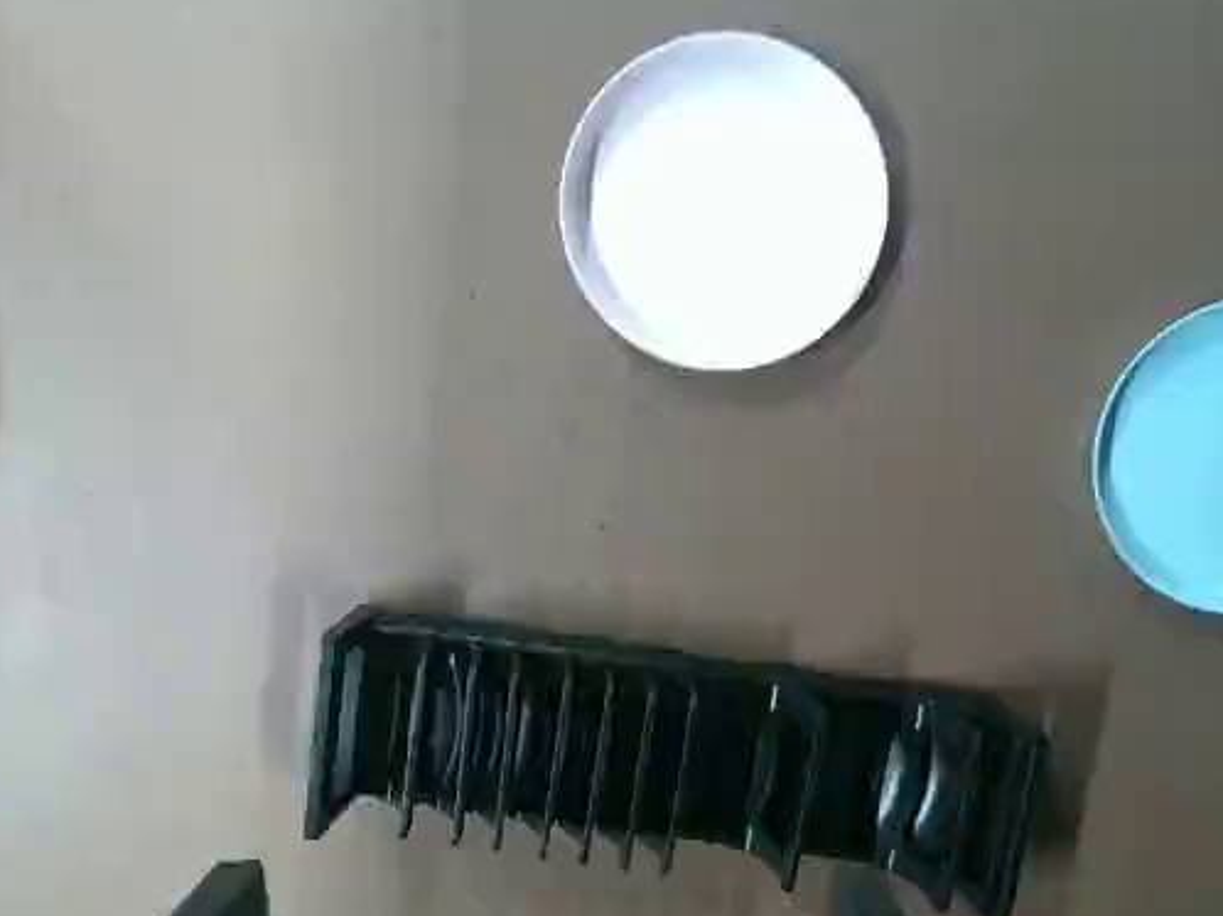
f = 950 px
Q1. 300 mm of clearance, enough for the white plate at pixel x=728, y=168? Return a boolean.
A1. true

